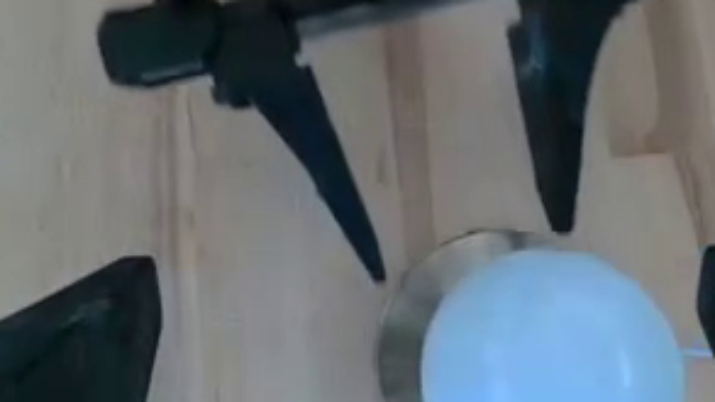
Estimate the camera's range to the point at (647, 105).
It's about 0.326 m away.
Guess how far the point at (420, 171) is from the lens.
It's about 0.332 m away.
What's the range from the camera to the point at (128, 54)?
Estimated at 0.207 m.
